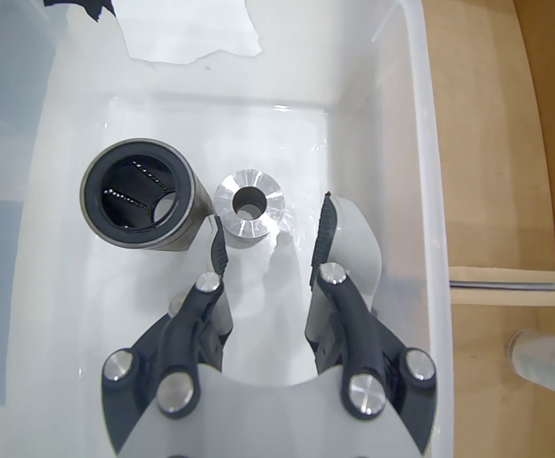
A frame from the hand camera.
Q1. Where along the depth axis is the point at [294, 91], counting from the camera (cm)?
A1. It's roughly 18.3 cm from the lens.

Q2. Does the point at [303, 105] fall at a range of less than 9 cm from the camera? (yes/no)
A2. No.

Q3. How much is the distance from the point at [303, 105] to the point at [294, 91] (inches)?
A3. 0.7 in or so.

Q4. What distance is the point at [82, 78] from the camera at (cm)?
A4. Roughly 17.1 cm.

